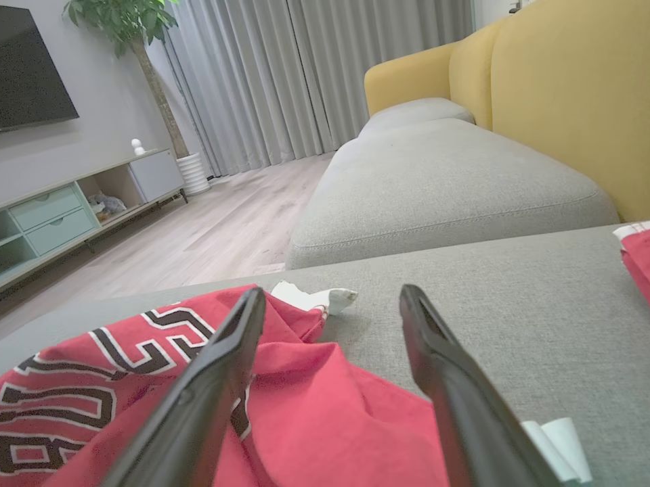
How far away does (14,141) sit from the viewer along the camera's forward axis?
2.092 meters

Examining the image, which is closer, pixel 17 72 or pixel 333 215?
pixel 333 215

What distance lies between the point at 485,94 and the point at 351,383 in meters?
1.568

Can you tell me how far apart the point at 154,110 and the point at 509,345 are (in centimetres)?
376.1

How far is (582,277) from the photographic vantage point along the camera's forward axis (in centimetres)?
26.1

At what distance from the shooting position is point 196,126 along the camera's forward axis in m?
3.794

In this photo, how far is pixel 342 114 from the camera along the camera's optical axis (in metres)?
3.478

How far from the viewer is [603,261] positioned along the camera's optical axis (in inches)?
10.88

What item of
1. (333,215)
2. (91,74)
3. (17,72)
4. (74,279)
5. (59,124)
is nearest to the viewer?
(333,215)

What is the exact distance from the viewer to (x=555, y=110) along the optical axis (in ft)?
2.462

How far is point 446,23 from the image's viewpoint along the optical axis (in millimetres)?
3006

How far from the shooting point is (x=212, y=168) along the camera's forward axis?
3.971 m

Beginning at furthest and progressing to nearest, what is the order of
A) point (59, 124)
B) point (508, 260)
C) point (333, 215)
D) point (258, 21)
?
point (258, 21) → point (59, 124) → point (333, 215) → point (508, 260)

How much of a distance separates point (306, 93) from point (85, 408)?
11.946ft

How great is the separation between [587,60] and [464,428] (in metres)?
0.791

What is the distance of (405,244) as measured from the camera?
552 millimetres

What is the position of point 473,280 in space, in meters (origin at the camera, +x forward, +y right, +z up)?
(0.293, 0.132, -0.033)

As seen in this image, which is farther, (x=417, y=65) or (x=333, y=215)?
(x=417, y=65)

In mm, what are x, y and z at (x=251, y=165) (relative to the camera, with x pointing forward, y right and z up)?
(3873, -830, 879)

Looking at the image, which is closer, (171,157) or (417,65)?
(417,65)

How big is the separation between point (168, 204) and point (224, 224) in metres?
1.432

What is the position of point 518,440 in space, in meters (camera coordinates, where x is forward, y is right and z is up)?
(0.059, 0.036, -0.037)

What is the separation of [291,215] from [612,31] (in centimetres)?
154.8
